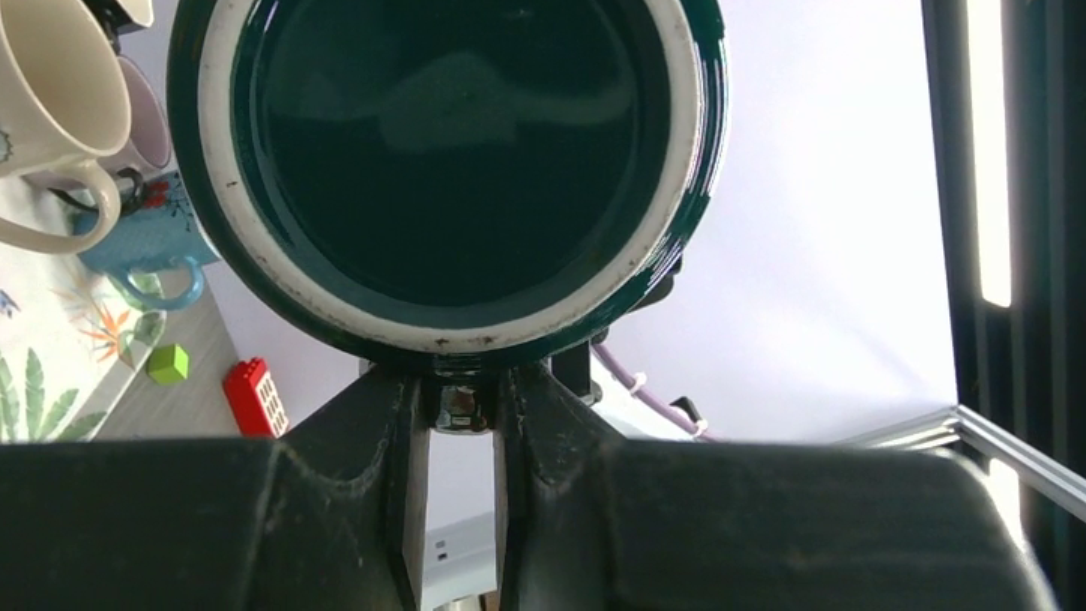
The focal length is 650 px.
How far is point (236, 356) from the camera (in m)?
0.77
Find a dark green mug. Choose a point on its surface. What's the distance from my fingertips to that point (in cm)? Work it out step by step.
Where the fingertips would meet: pixel (457, 332), depth ≈ 14.9 cm
Dark green mug: pixel (448, 54), depth ≈ 9.6 cm
Ahead = object depth - fingertip depth = 9.6 - 14.9 = -5.3 cm
Right of the fingertips ≈ -0.1 cm
Down from the fingertips ≈ -4.7 cm
Total distance = sqrt(ahead^2 + right^2 + down^2) = sqrt((-5.3)^2 + (-0.1)^2 + (-4.7)^2) = 7.1 cm
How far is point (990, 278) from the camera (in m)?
2.23
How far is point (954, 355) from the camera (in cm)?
90.9
